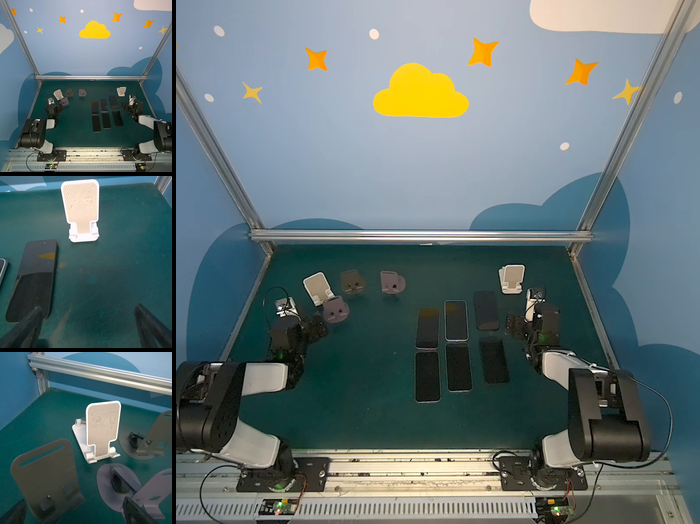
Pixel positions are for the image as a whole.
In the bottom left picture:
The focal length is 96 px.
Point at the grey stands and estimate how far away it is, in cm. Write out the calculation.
Location: (46, 470)
Endpoints: (23, 495), (76, 473)
Size in the image = √((76 - 23)² + (495 - 473)²) = 57 px
Actual size ≈ 6.0 cm
Depth = focal length × actual size / size in the image = 96 × 6.0 / 57 = 10.1 cm
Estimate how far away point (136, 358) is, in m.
0.281
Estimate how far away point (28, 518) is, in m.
0.138
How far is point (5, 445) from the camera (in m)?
0.208
